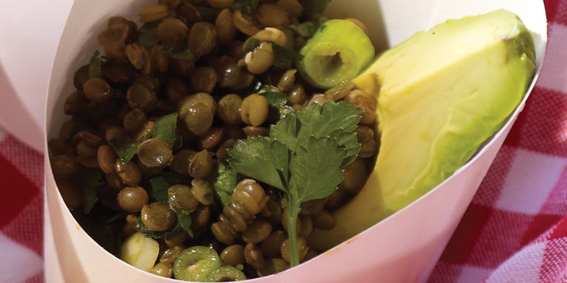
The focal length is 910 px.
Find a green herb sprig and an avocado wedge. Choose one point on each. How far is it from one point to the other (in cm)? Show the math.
Green herb sprig: at (301, 156), depth ≈ 18.9 cm
Avocado wedge: at (436, 110), depth ≈ 19.4 cm
Gap in the image plane ≈ 3.1 cm
Depth gap = 19.4 - 18.9 = 0.5 cm
Straight-line distance = √(gap in the image plane² + depth gap²) = √(3.1² + 0.5²) = 3.1 cm
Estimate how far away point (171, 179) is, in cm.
20.5
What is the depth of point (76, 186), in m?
0.204
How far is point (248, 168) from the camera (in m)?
0.193
